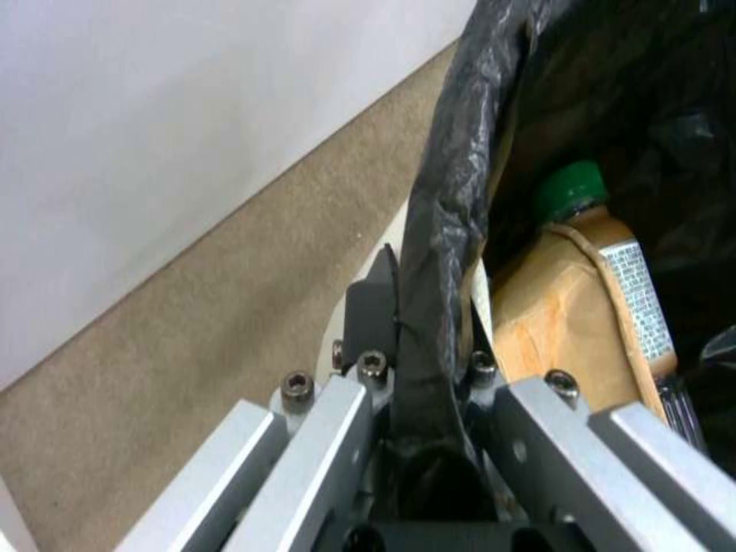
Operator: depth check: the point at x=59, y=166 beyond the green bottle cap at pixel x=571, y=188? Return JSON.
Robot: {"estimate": true}
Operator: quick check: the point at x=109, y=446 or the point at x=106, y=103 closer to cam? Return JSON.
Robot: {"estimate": "point at x=106, y=103"}
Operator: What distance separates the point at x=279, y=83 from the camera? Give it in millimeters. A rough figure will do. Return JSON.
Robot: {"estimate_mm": 391}
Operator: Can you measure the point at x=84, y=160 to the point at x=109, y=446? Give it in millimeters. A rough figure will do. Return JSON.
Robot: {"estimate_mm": 239}
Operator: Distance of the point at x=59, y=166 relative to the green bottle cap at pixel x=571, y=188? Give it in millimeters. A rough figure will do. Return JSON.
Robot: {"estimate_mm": 331}
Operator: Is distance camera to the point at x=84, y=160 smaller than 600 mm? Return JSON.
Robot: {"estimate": true}
